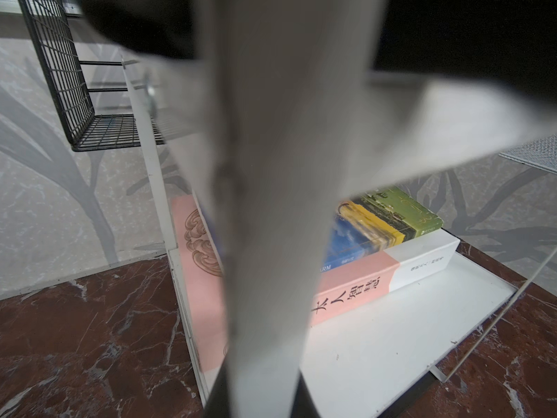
Pixel <479, 199> appears at a camera distance of 25.5 inches.
From the viewpoint of this photo, pixel <58, 404> is 10.3 inches away.
The camera sees pixel <28, 107> at a depth of 11.5 inches.
Pixel <449, 319> sits 9.3 inches from the camera.
